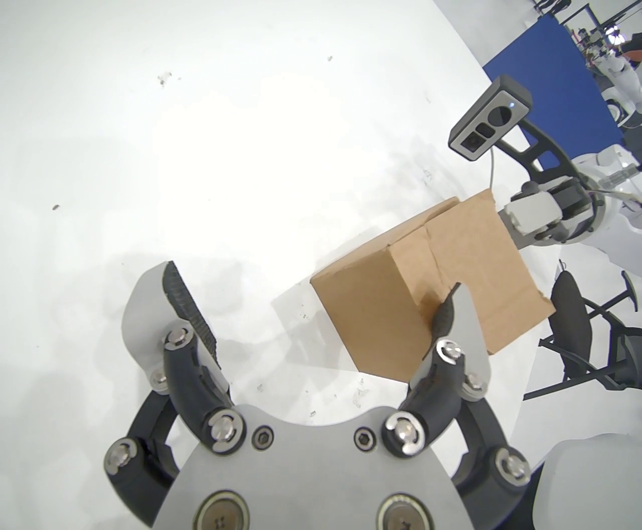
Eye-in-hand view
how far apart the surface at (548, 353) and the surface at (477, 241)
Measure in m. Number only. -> 2.362
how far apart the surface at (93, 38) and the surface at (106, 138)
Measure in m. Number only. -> 0.083
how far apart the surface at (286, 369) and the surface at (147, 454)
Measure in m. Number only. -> 0.096
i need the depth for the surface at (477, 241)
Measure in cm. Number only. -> 12.7
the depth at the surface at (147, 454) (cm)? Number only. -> 6.5
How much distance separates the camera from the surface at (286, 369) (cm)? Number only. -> 15.5
